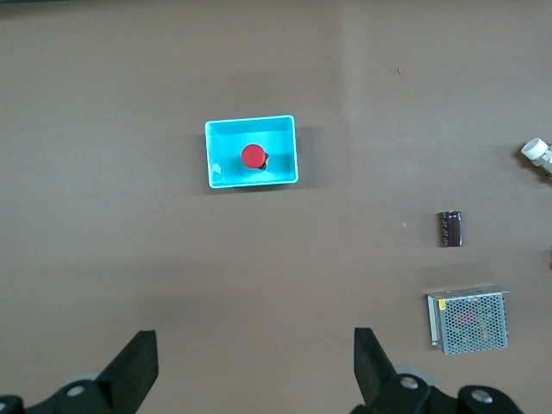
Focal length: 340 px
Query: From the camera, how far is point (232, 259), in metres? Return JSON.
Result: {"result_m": 0.613}
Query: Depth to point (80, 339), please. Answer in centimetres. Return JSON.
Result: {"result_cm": 62.7}
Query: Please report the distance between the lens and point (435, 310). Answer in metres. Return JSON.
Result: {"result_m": 0.590}
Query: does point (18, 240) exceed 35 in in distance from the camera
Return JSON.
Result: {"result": false}
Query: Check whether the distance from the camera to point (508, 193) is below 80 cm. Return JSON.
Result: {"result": true}
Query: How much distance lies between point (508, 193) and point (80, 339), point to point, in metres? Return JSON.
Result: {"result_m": 0.835}
